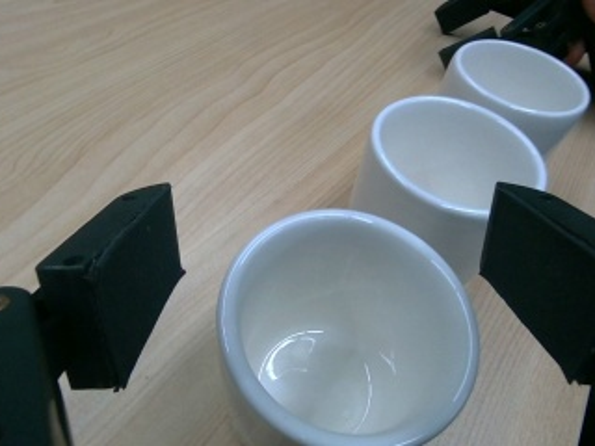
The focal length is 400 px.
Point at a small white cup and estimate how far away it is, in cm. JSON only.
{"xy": [504, 77], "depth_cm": 20.0}
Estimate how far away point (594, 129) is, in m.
0.30
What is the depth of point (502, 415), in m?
0.15
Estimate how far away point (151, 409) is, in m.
0.14
